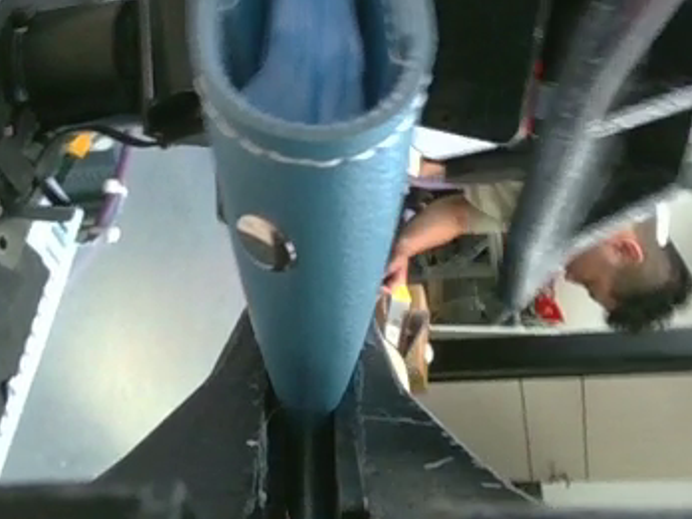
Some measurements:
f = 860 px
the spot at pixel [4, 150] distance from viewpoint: 38.8 cm.
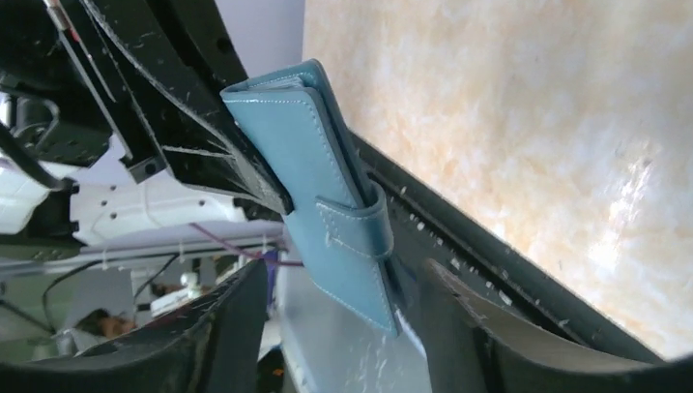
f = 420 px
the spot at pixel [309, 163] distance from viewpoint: 15.0 cm.
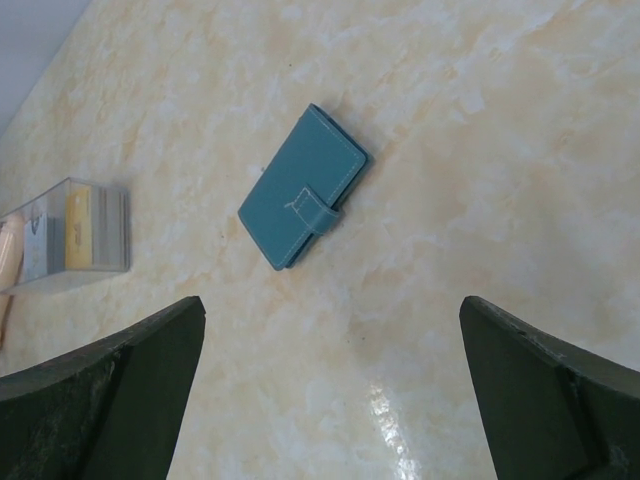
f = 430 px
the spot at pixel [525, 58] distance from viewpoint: 24.4 cm.
